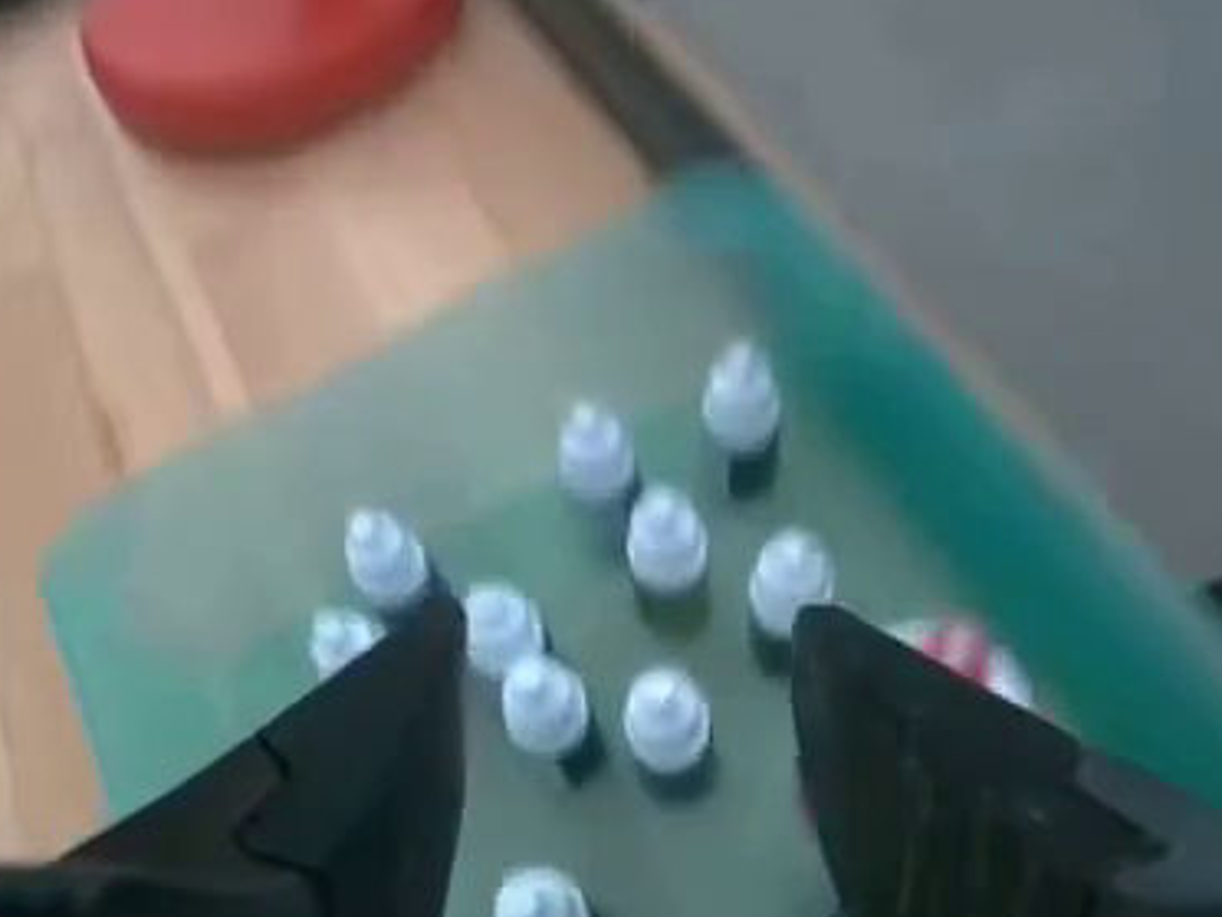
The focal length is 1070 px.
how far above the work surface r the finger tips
5.6 inches
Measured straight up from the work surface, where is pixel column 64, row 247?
0.0 inches
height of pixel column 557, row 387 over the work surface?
1.1 inches
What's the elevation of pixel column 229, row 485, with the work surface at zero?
2.2 inches
